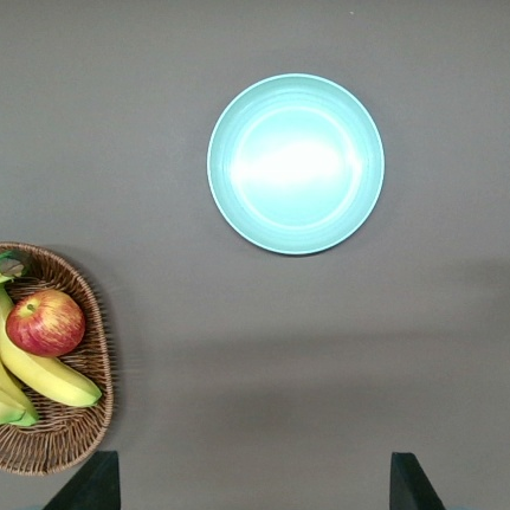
### Teleop check — nudging the hand 20 centimetres forward, would it still be short of the plate at column 296, row 153?
Yes

### Side offset from my fingertips to the plate at column 296, row 153, in cm? Roughly is fine.
2 centimetres to the right or so.

### How should the TCP move vertically in its camera image, up or down, to point straight at the plate at column 296, row 153?
Move the hand up.

